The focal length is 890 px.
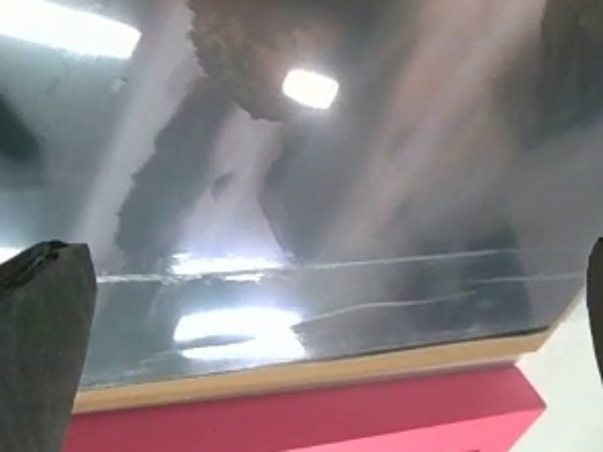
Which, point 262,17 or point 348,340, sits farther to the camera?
point 348,340

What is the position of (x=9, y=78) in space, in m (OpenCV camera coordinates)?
(-0.044, -0.022, 0.135)

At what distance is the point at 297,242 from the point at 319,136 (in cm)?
3.5

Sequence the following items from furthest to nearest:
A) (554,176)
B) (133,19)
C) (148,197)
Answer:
(554,176)
(148,197)
(133,19)

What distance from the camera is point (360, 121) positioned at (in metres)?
0.184

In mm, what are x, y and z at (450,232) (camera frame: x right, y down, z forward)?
(39, 1, 243)

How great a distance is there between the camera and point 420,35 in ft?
0.563

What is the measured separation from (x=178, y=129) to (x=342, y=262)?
78 mm

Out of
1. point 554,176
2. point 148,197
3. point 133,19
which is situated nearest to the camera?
point 133,19

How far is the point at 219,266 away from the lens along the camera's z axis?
0.662 ft

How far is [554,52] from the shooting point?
7.81 inches

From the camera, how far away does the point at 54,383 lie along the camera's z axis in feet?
0.445

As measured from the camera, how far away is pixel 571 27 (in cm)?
19.4

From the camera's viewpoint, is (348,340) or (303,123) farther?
(348,340)

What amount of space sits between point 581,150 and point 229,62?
0.124 meters

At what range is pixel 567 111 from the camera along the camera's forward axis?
221 mm

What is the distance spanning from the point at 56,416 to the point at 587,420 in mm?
384

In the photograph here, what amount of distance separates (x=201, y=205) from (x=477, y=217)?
3.59 inches

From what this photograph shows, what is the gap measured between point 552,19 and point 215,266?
3.59 inches

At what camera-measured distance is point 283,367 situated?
0.842 ft

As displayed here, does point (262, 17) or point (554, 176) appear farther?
point (554, 176)

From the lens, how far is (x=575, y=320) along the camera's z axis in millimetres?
361

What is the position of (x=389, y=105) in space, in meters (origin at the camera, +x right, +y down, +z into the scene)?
(0.017, -0.025, 0.185)
